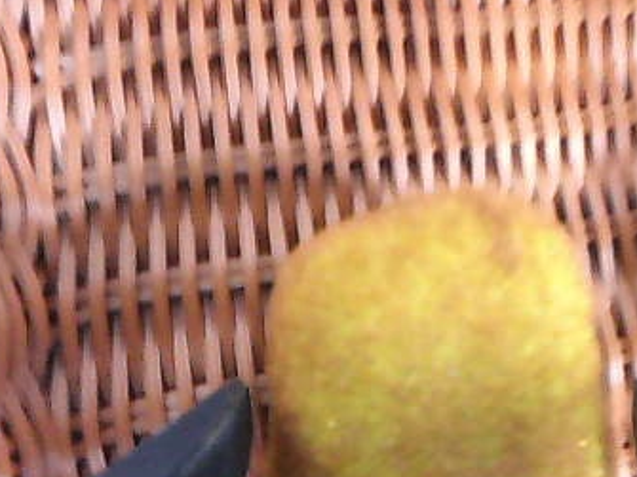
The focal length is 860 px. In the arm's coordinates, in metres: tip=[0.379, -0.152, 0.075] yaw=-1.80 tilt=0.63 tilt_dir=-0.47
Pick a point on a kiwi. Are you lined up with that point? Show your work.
Kiwi: pixel (442, 420)
Spot straight below the gripper: (453, 402)
Offset right in the picture ≈ -0.003 m
Offset up in the picture ≈ -0.003 m
Picture right, in the arm's axes = (cos(yaw), sin(yaw)) = (cos(-1.80), sin(-1.80)) = (-0.227, -0.974)
Picture up, in the arm's axes = (-sin(yaw), cos(yaw)) = (0.974, -0.227)
Move = offset right × picture right + offset up × picture up = -0.003 × (-0.227, -0.974) + (-0.003) × (0.974, -0.227) = (-0.002, 0.004) m
New position = tip + move = (0.379, -0.152) + (-0.002, 0.004) = (0.377, -0.148) m
Length of the move = √((-0.002)² + 0.004²) = 0.004 m
Lined up (within 0.02 m)? 0.004 < 0.02, so yes
